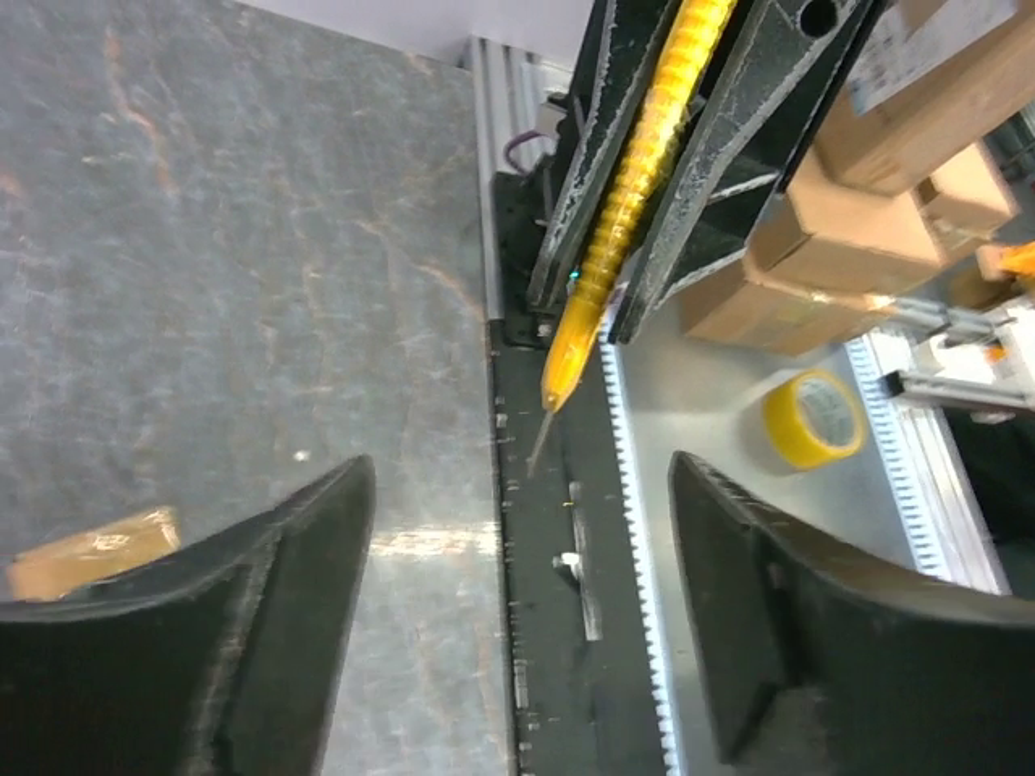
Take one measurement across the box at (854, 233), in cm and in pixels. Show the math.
True size ~ 9.7 cm
Opposite edges: (831, 290), (870, 194)
Size in pixels = sqrt((870 - 831)**2 + (290 - 194)**2) = 104 px
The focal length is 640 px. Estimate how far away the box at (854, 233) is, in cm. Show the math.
Distance from the camera = focal length * true size / size in pixels = 640 * 9.7 / 104 = 59.7 cm
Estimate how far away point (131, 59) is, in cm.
54.2
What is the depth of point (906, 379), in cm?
74.7
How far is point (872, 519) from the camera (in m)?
0.667
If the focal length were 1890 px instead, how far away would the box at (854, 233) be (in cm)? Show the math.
Distance from the camera = focal length * true size / size in pixels = 1890 * 9.7 / 104 = 176.3 cm
